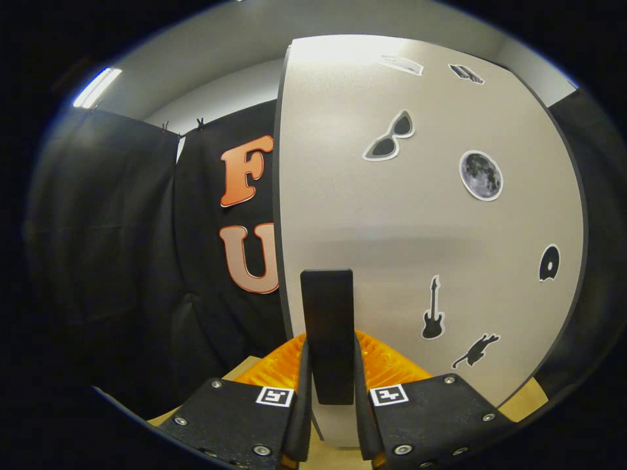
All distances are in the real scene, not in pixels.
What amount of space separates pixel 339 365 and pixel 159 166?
1.158 m

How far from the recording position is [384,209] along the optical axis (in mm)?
158

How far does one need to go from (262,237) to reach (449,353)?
0.721 metres

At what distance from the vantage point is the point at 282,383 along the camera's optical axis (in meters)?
0.078

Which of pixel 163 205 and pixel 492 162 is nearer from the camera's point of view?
pixel 492 162

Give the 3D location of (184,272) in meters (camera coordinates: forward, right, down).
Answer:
(0.844, -0.597, 0.188)

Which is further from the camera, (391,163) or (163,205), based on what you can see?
(163,205)

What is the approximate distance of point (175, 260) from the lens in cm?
83.6

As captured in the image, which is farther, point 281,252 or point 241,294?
point 241,294

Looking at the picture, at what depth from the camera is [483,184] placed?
13.3 centimetres

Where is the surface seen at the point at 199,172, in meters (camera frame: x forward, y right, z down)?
(0.863, -0.537, -0.340)

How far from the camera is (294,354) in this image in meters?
0.114

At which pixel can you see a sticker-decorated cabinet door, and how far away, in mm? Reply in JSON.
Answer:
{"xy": [430, 228], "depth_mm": 149}

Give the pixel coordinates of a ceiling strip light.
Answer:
(96, 87)

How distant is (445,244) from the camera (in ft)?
0.479

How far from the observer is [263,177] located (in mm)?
767

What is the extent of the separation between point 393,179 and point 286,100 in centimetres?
14.1

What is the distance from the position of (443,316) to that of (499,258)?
0.255 feet

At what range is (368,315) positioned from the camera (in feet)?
0.524
